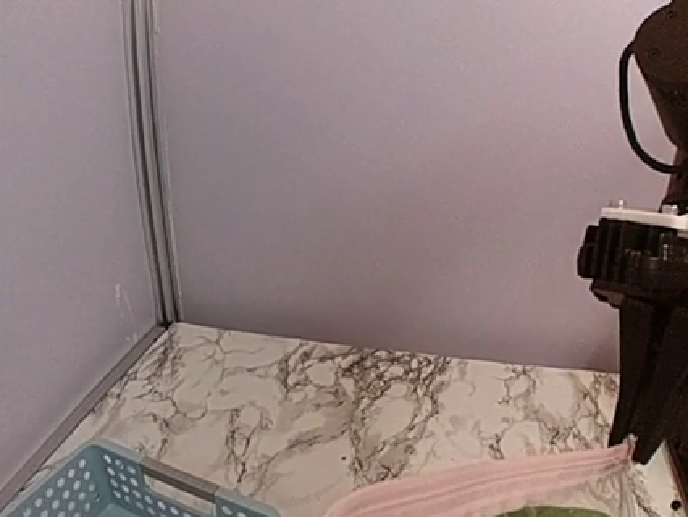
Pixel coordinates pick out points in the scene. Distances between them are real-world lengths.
What is the direct line distance between pixel (381, 330) and pixel (566, 168)? -> The distance is about 13.8 inches.
What's the distance from my viewpoint to pixel (247, 286)? -> Roughly 32.6 inches.
Tell me how far into the scene pixel (338, 73) sits, measured from the camera. -> Its depth is about 26.6 inches.
What's the z-distance of pixel (394, 10) from the camera? -> The camera is 24.8 inches from pixel (394, 10).
Tell me how much more distant pixel (381, 330) is than pixel (566, 168). -> Approximately 5.8 inches.
Depth reading at pixel (121, 312)? -> Maybe 29.3 inches.
Depth of pixel (165, 86) from the viewer? -> 28.9 inches from the camera.
For the log: distance between pixel (247, 286) and pixel (338, 73)? -> Around 13.7 inches, point to point.
